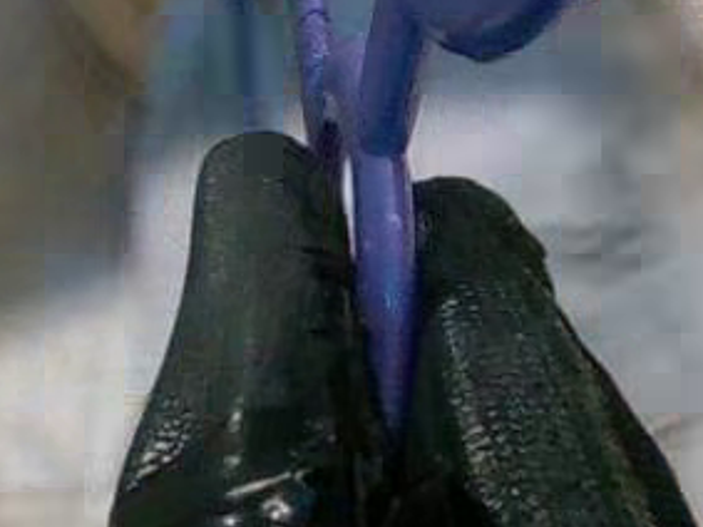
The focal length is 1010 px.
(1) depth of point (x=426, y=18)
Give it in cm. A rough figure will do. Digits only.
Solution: 6
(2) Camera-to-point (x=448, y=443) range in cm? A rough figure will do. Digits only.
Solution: 6
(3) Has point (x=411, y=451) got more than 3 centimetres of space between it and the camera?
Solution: Yes.
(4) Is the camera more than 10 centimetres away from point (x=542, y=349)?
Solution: No.
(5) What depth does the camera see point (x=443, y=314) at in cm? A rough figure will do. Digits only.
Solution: 7
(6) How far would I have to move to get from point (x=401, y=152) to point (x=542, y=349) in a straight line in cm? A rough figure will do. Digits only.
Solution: 2
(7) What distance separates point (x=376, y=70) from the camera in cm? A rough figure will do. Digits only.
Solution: 7
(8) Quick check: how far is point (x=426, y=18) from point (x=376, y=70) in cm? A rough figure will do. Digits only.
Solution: 1
